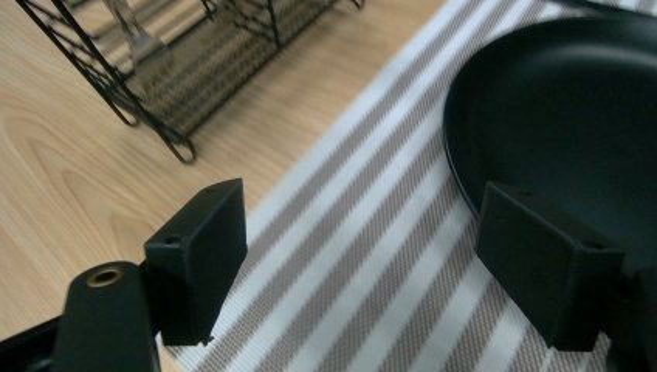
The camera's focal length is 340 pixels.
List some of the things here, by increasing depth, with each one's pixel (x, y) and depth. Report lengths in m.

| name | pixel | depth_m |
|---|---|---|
| striped placemat | [361, 258] | 0.180 |
| black plate | [563, 112] | 0.209 |

